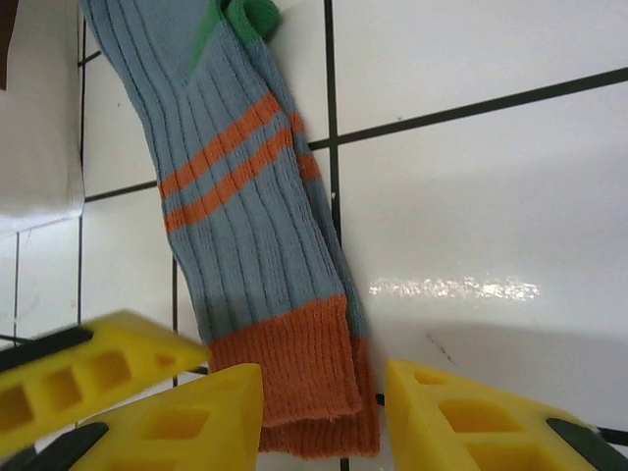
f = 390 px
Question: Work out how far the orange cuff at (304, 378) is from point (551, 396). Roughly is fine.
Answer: 3 in

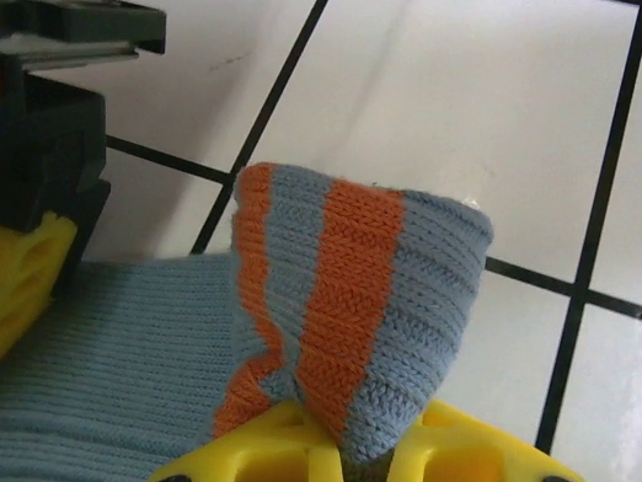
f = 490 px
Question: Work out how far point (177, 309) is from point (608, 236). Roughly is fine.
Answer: 5 in

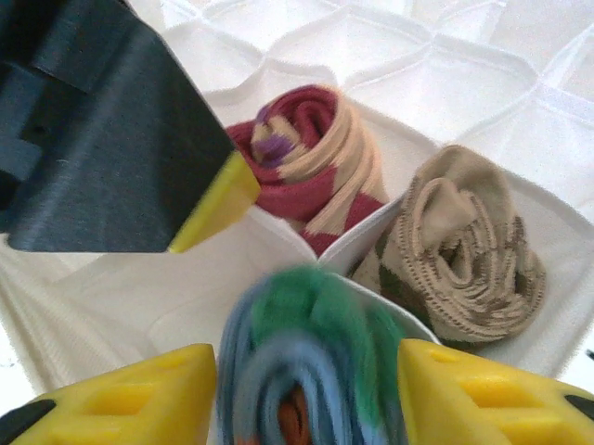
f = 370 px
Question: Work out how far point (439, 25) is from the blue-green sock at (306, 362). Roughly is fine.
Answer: 10 in

